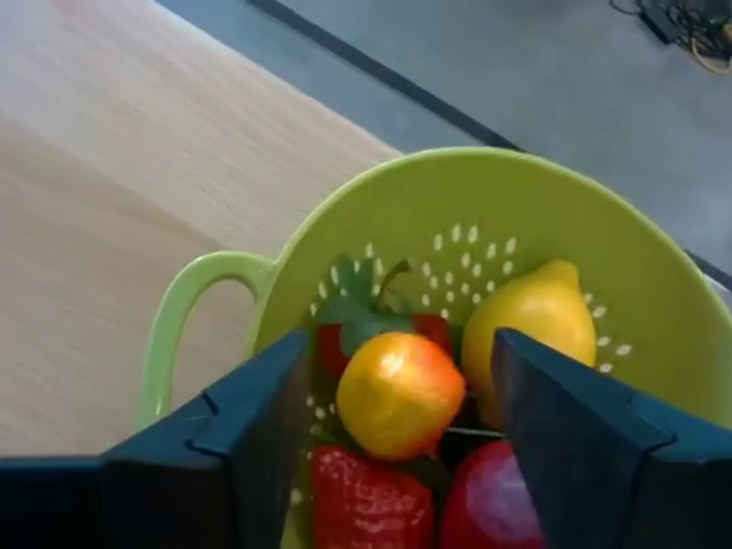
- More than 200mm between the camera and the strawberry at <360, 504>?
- No
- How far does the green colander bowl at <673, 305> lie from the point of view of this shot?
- 167mm
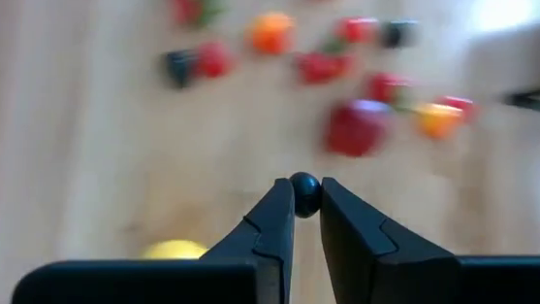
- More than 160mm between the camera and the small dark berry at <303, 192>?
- No
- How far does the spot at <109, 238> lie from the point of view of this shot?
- 222mm
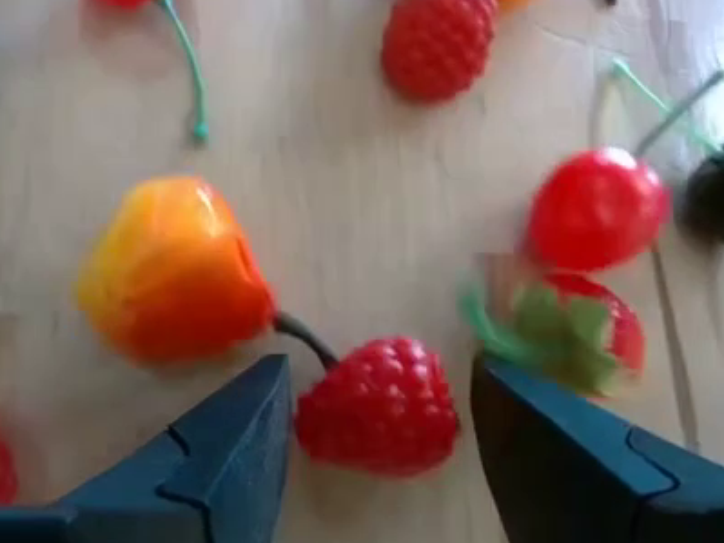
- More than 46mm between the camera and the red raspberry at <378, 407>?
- Yes
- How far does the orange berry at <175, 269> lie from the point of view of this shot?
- 88mm
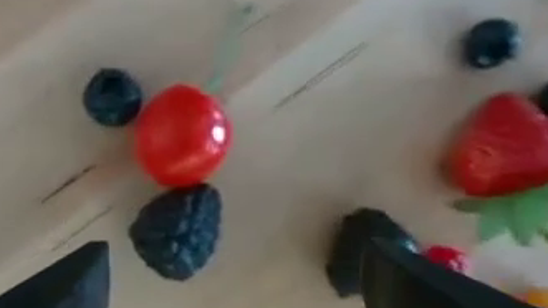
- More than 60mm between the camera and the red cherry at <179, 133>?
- Yes
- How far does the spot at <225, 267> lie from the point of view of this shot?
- 158mm
